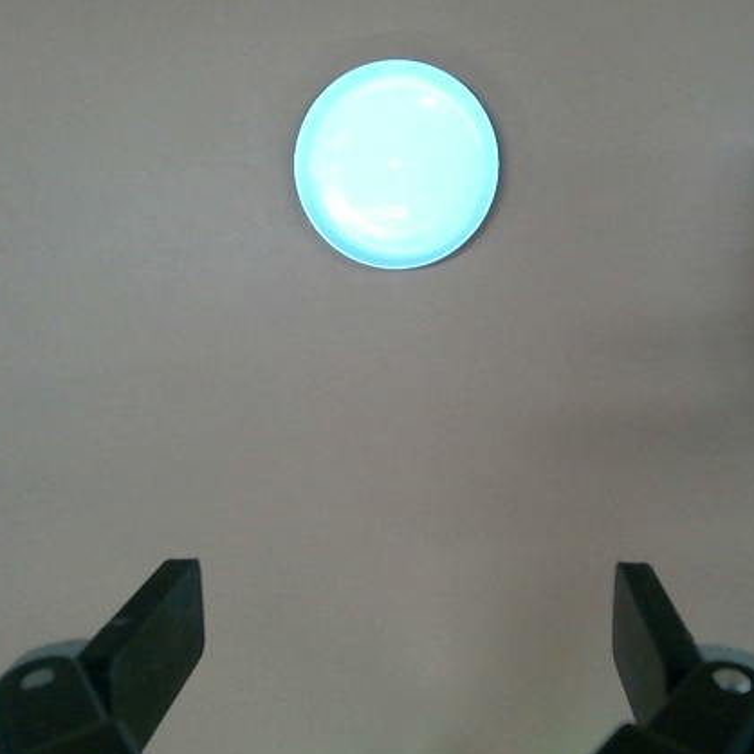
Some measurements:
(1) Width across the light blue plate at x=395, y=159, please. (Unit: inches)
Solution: Roughly 7.3 inches.
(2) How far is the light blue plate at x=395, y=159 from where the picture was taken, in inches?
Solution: Roughly 25.2 inches.
